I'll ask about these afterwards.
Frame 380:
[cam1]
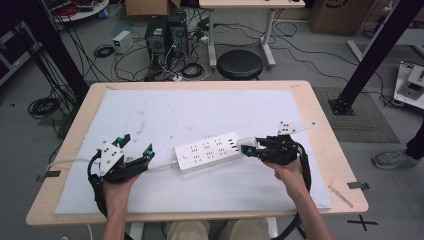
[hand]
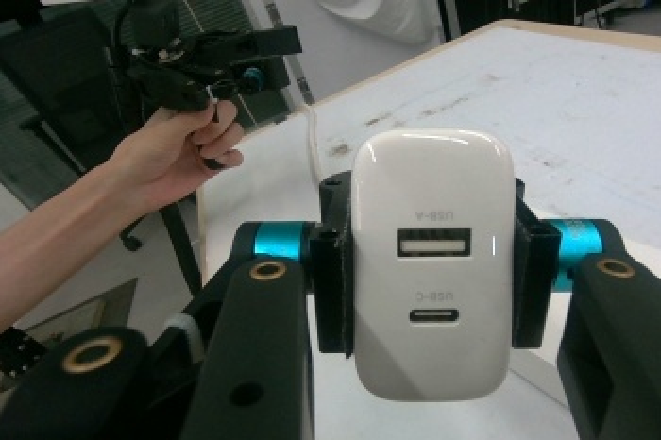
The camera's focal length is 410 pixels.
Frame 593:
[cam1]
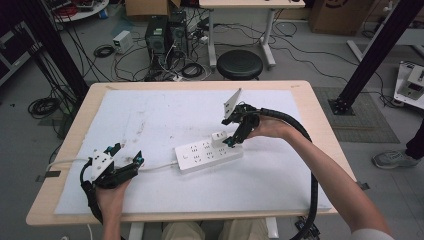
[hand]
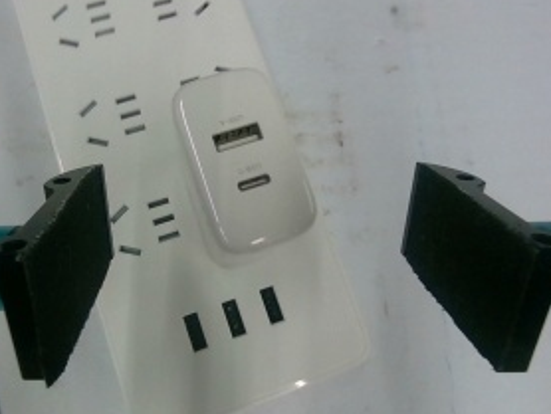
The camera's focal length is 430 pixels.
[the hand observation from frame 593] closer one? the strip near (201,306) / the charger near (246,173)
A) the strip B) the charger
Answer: B
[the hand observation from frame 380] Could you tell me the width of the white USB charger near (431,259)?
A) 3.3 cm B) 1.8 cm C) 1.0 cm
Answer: A
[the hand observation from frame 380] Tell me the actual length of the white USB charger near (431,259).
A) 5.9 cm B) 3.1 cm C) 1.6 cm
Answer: A
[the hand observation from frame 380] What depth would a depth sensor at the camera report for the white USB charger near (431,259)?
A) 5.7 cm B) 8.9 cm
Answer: B
